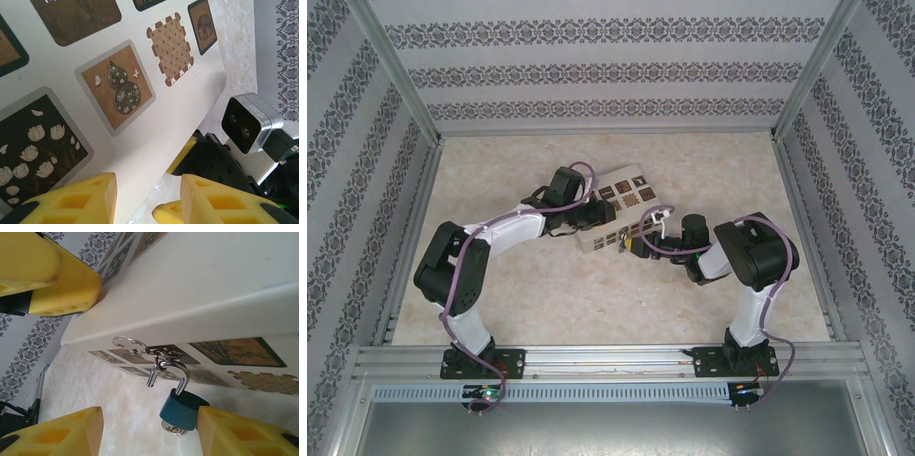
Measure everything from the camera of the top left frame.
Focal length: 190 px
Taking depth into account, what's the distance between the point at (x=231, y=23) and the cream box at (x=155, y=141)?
392 mm.
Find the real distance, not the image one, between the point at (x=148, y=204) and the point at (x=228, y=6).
404 mm.
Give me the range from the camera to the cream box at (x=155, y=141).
120 mm.
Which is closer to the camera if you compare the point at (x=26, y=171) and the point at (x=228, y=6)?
The point at (x=26, y=171).
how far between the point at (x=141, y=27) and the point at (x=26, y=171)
89 mm.
